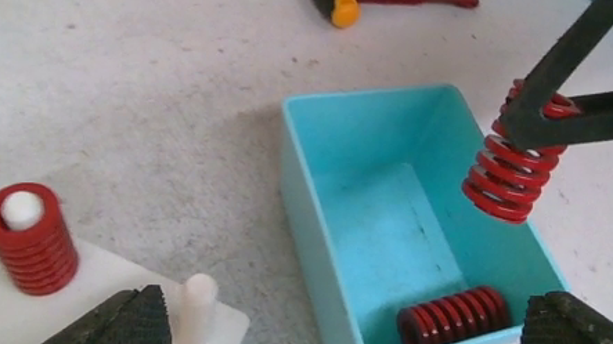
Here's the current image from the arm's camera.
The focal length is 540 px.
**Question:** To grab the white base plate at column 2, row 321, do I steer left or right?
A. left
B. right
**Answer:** A.

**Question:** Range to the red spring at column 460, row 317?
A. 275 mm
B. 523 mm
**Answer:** A.

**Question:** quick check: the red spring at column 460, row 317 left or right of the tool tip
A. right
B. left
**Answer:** A.

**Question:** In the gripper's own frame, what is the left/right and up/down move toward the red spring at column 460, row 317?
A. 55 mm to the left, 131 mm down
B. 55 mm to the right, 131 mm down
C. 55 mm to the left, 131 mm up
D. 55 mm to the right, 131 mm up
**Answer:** B.

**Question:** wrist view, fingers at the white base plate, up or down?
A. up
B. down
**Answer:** B.

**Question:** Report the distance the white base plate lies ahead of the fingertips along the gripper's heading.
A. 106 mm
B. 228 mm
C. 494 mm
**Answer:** A.

